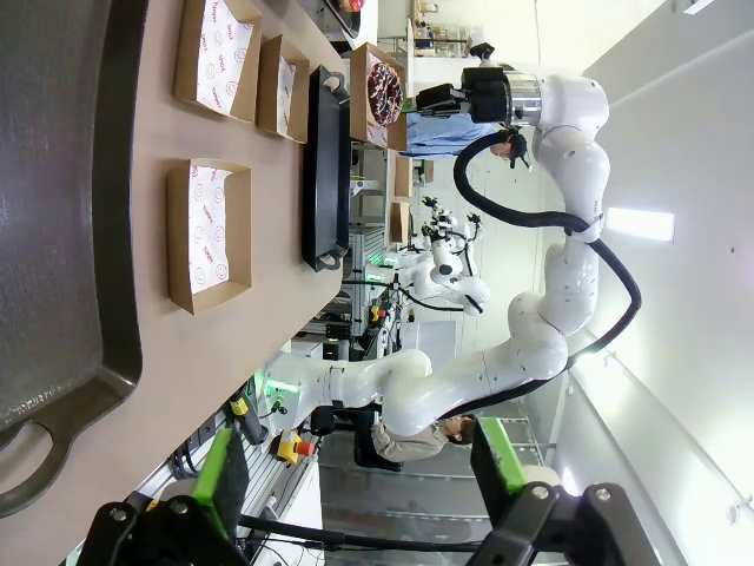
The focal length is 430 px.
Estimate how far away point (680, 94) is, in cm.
199.2
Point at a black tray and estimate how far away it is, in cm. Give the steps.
Pixel: (328, 146)
Edges: (324, 268), (329, 72)
Apparent size = √((329 - 324)² + (268 - 72)²) = 196 px
Real size ≈ 40.0 cm
Depth = focal length · real size / apparent size = 430 · 40.0 / 196 = 87.8 cm
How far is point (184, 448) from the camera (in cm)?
62.1
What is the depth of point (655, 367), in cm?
243.1
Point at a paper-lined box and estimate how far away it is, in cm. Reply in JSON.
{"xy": [207, 189], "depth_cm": 42.9}
